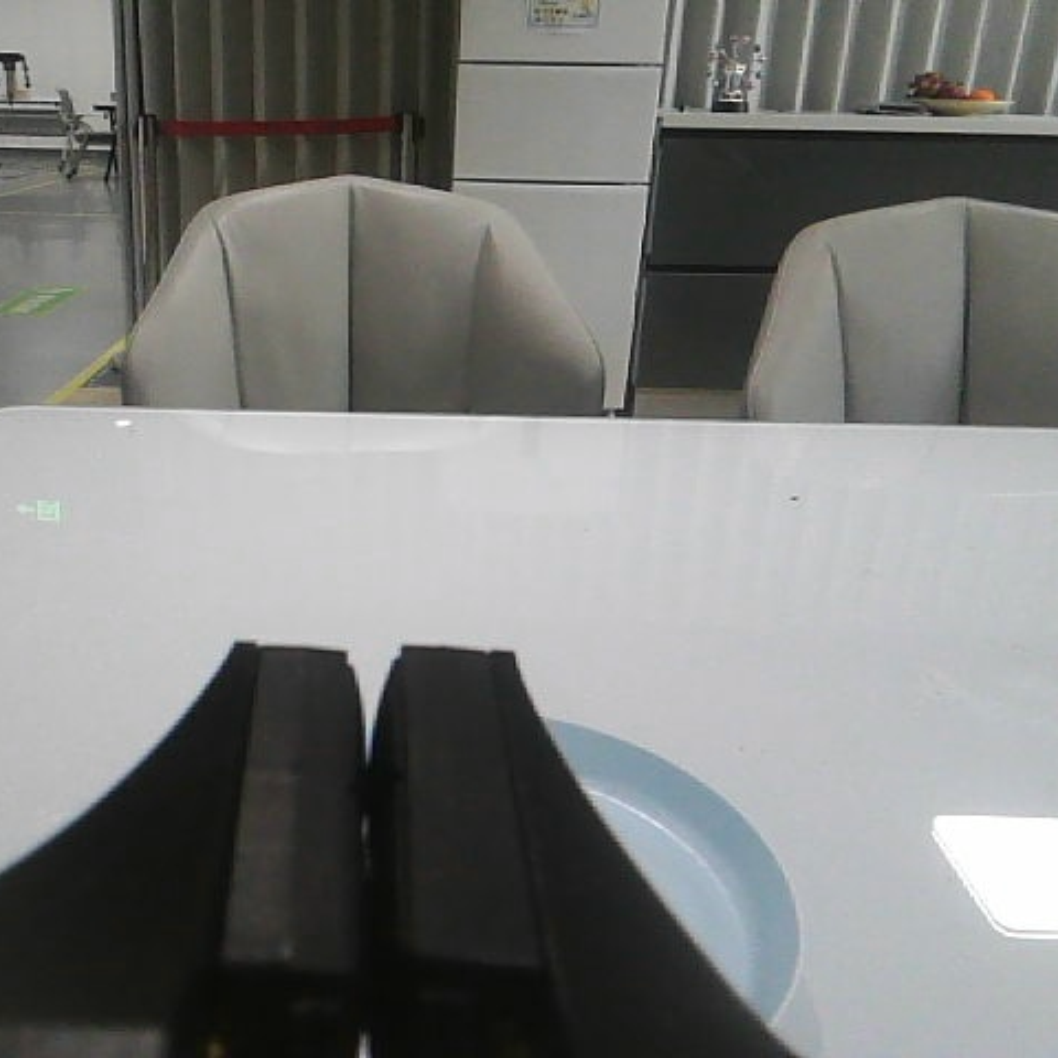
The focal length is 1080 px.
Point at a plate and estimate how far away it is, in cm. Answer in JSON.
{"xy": [704, 862], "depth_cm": 39.2}
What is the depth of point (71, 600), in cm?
58.3
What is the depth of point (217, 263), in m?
1.104
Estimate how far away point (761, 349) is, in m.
1.010
